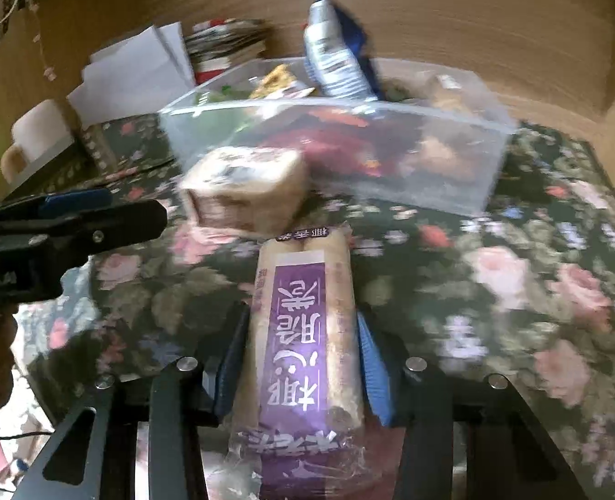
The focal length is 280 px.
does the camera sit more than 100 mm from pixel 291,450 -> No
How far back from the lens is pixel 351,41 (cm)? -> Looks like 15.1 cm.
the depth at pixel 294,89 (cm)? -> 20.8 cm.
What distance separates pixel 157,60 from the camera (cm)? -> It's about 27.2 cm away.
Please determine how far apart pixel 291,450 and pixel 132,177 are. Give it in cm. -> Roughly 30.4 cm in a straight line.
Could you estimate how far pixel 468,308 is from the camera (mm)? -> Estimated at 124 mm.
